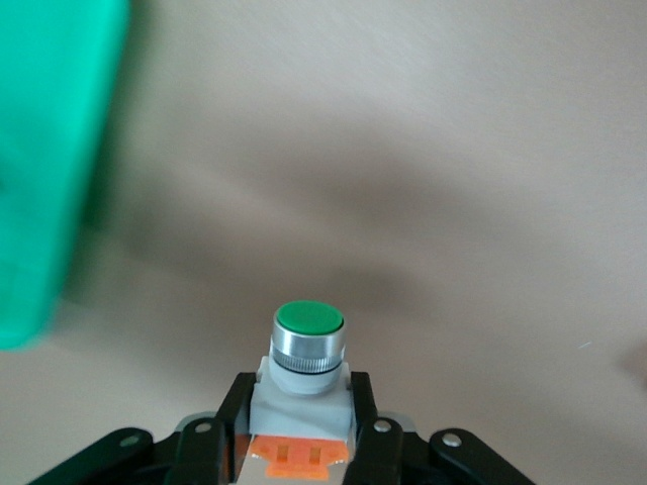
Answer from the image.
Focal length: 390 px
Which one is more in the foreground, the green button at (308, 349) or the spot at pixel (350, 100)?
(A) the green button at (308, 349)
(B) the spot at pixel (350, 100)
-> (A) the green button at (308, 349)
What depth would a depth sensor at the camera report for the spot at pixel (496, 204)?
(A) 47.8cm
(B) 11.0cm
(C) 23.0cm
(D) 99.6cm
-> (C) 23.0cm
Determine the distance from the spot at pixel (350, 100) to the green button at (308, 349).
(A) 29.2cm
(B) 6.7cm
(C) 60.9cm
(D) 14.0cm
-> (D) 14.0cm
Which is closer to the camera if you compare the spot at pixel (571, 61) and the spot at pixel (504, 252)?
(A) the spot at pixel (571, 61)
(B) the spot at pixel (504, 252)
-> (A) the spot at pixel (571, 61)
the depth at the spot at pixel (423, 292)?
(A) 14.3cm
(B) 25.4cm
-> (B) 25.4cm
